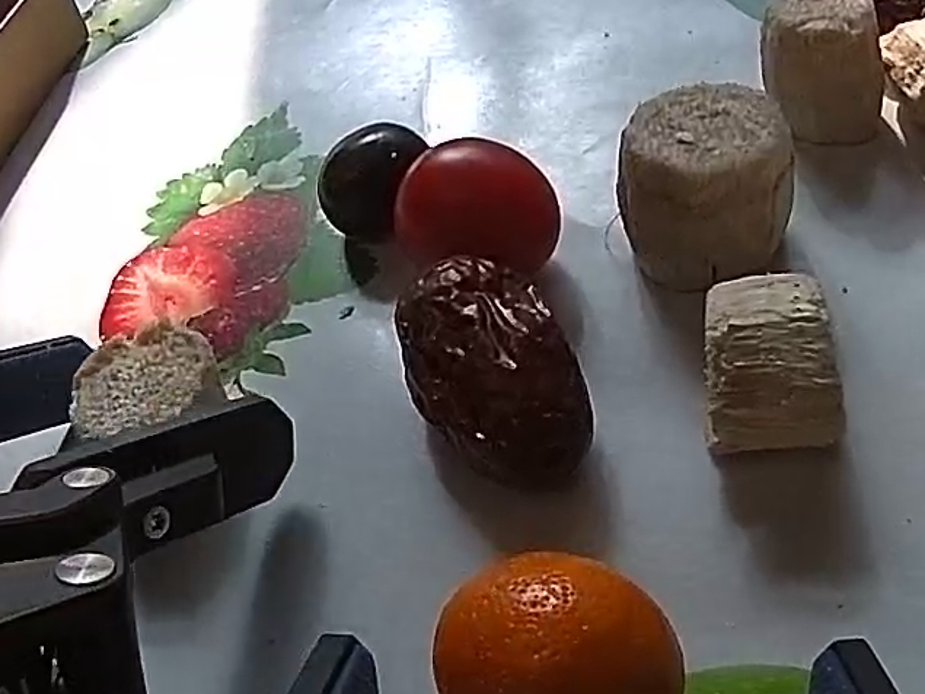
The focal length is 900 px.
Looking at the gripper camera image, is the wrinkled brown date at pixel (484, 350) narrower than 2 inches?
[A] Yes
[B] No
Answer: [A]
Compared with the red cherry tomato at pixel (468, 199), is the small orange at pixel (557, 659) farther from the camera or closer to it?
[A] closer
[B] farther
Answer: [A]
In the frame, which way do you look from the small orange at pixel (557, 659) to find the wrinkled brown date: down or up?
[A] down
[B] up
Answer: [B]
Please state how far the red cherry tomato at pixel (468, 199) has to travel left/right, up/down and forward/back, in directions relative to the camera, to get to the wrinkled brown date at pixel (484, 350).
[A] right: 0.2 inches / down: 1.2 inches / back: 0.8 inches
[B] right: 0.2 inches / up: 1.2 inches / back: 0.8 inches
Answer: [A]
